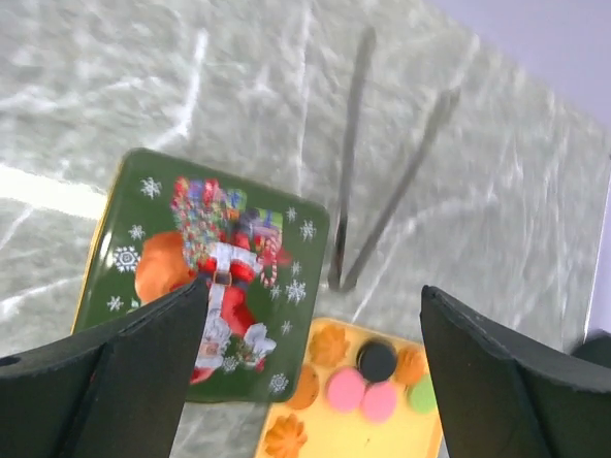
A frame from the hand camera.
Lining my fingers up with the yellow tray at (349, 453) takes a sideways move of 2.7 cm right.
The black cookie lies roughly 30.4 cm from the fingertips.
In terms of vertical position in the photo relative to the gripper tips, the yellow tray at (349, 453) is further down.
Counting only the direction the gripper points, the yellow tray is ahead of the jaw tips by 2.0 cm.
